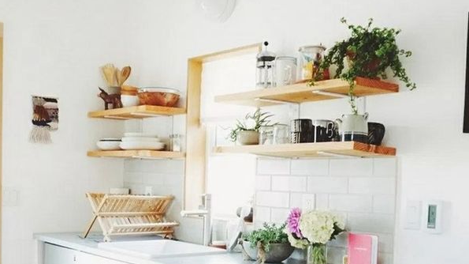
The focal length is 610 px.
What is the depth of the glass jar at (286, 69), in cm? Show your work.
Opposite edges: (283, 55), (283, 86)
Physical size: about 14.9 cm
Apparent size = 86 - 55 = 31 px
Depth = focal length * physical size / apparent size = 610 * 14.9 / 31 = 293.2 cm
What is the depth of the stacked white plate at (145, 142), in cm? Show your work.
Opposite edges: (119, 142), (165, 143)
Physical size: about 28.7 cm
Apparent size = sqrt((165 - 119)^2 + (143 - 142)^2) = 46 px
Depth = focal length * physical size / apparent size = 610 * 28.7 / 46 = 380.6 cm
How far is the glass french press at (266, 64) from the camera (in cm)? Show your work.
Opposite edges: (267, 41), (262, 88)
Physical size: about 23.8 cm
Apparent size = sqrt((267 - 262)^2 + (88 - 41)^2) = 47 px
Depth = focal length * physical size / apparent size = 610 * 23.8 / 47 = 308.9 cm
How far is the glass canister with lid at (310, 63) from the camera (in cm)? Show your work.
Opposite edges: (309, 45), (309, 81)
Physical size: about 16.9 cm
Apparent size = 81 - 45 = 36 px
Depth = focal length * physical size / apparent size = 610 * 16.9 / 36 = 286.4 cm
